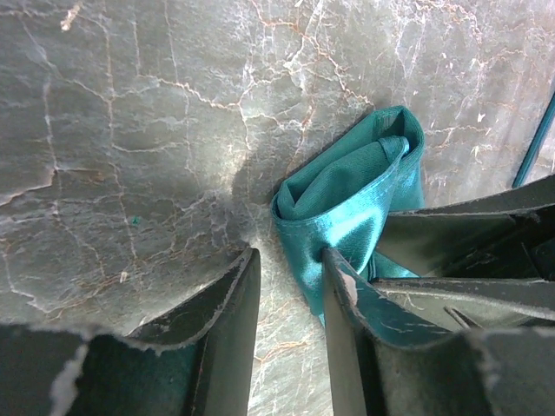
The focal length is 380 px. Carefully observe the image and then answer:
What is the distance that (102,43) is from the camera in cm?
9.4

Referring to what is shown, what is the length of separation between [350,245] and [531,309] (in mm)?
71

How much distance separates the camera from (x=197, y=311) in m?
0.087

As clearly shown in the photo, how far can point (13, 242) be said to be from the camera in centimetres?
9.6

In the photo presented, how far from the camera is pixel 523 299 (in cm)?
13.8

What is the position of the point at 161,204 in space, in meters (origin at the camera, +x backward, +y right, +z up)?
(-0.119, -0.036, 0.001)

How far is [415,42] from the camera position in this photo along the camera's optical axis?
0.174 m

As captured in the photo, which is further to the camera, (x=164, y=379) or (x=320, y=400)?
(x=320, y=400)

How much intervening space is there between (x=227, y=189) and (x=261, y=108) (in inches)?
1.20

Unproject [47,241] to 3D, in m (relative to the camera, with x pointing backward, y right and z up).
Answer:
(-0.101, -0.061, -0.009)

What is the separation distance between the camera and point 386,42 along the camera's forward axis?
0.161 metres

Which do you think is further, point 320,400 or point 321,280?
point 320,400

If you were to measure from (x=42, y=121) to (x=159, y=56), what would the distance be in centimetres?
3.4

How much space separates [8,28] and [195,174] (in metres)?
0.058

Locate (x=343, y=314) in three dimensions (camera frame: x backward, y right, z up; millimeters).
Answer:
(-84, 15, -24)

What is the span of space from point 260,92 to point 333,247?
0.063 m

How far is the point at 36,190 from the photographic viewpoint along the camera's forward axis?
96mm

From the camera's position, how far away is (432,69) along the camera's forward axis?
190mm

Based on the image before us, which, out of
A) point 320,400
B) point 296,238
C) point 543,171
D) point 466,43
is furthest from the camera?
point 543,171

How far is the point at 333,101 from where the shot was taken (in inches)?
6.00

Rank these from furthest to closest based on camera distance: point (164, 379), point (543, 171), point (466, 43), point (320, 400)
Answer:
point (543, 171), point (320, 400), point (466, 43), point (164, 379)

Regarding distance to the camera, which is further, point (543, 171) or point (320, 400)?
point (543, 171)
